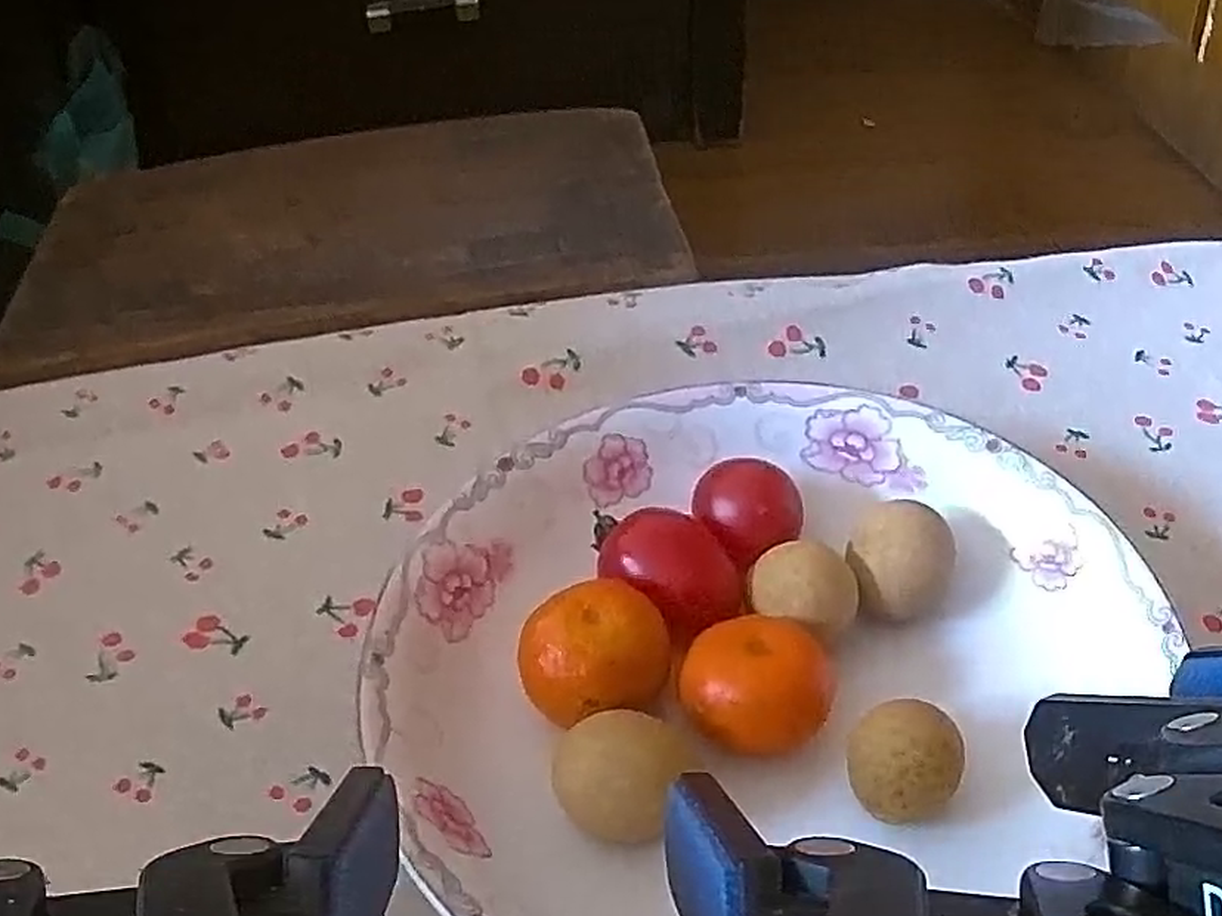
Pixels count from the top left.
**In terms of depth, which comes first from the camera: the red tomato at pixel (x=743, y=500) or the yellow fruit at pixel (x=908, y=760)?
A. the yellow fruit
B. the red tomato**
A

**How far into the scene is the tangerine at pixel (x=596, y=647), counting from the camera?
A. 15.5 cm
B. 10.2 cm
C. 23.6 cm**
C

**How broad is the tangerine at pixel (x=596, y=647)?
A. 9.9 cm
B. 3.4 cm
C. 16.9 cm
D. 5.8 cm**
B

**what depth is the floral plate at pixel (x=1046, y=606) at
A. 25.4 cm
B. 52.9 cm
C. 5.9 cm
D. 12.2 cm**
A

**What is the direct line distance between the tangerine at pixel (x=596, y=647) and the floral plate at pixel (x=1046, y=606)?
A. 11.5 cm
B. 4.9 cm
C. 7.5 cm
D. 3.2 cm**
A

